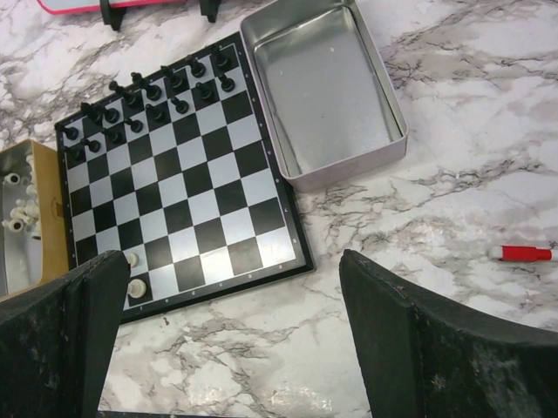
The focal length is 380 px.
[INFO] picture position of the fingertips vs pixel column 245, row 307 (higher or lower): Higher.
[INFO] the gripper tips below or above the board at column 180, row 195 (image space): Below.
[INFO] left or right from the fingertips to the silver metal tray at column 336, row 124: Right.
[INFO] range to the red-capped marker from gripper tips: 26.4 centimetres.
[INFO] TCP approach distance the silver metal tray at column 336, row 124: 23.0 centimetres.
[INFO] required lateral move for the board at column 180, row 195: Left.
